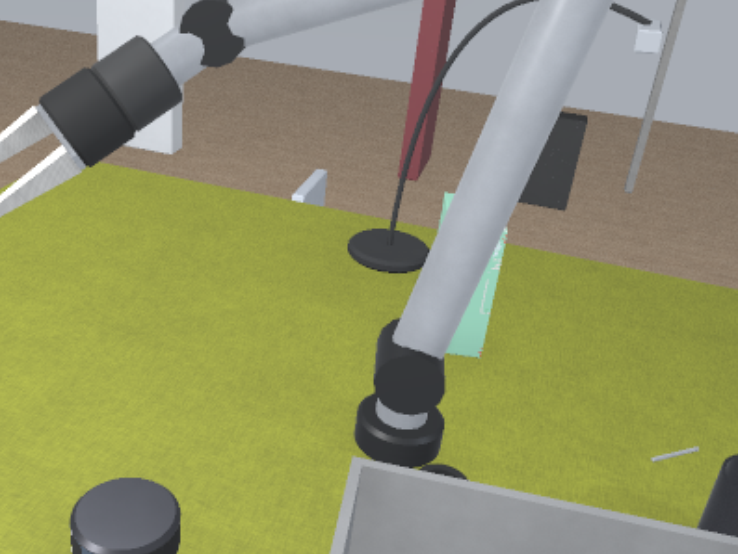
Operator: Is it the case that point 315,190 is closer to the camera than the can at 125,530? (Y/N)
Robot: N.
Operator: Is it the case that point 367,246 is closer to the camera than point 685,434? (Y/N)
Robot: N.
Operator: Is it the case that point 447,298 is closer to the camera than point 138,541? (Y/N)
Robot: N.
Operator: How far is point 627,409 from me, looking through this camera, in inches? Just the number.
Robot: 35.4
